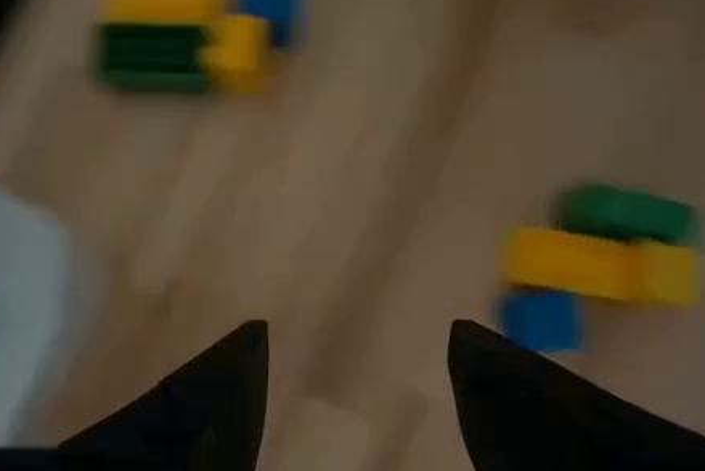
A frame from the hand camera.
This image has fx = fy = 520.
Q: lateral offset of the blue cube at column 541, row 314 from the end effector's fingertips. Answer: 10.4 centimetres right, approximately.
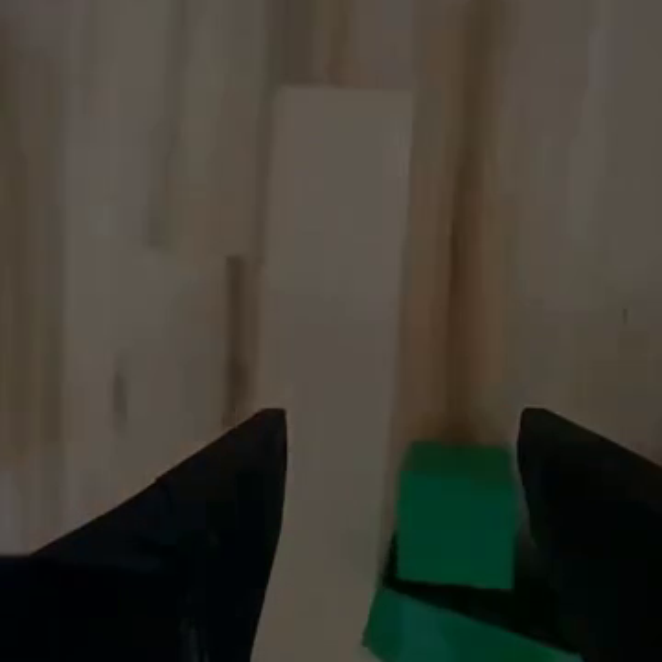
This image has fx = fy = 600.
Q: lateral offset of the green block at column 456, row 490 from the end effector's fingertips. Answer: 1.5 centimetres right, approximately.
